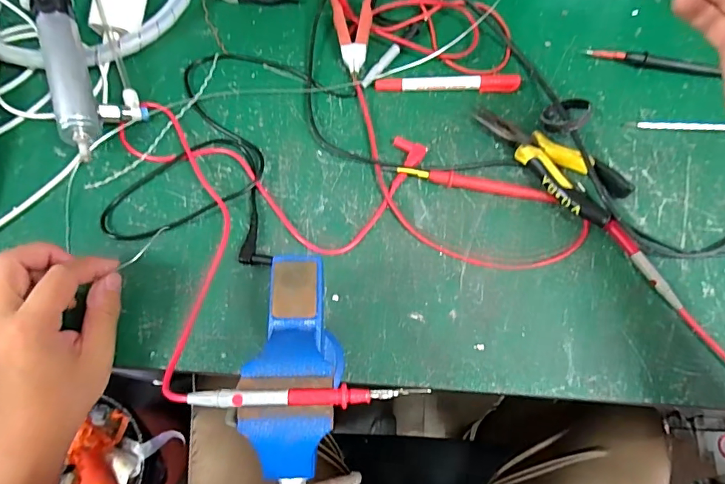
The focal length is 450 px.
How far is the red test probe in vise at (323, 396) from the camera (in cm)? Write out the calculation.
Edges: (188, 393), (428, 393)
Physical size across the view ≈ 13.5 cm
Size in the image = 428 − 188 = 240 px
Depth = focal length × physical size ÷ size in the image = 450 × 13.5 ÷ 240 = 25.3 cm
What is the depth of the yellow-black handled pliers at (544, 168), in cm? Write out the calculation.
Edges: (483, 109), (605, 227)
Physical size across the view ≈ 15.2 cm
Size in the image = √((605 − 483)² + (227 − 109)²) = 170 px
Depth = focal length × physical size ÷ size in the image = 450 × 15.2 ÷ 170 = 40.2 cm
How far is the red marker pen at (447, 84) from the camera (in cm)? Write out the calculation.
Edges: (373, 83), (521, 83)
Physical size across the view ≈ 14.3 cm
Size in the image = 521 − 373 = 148 px
Depth = focal length × physical size ÷ size in the image = 450 × 14.3 ÷ 148 = 43.5 cm
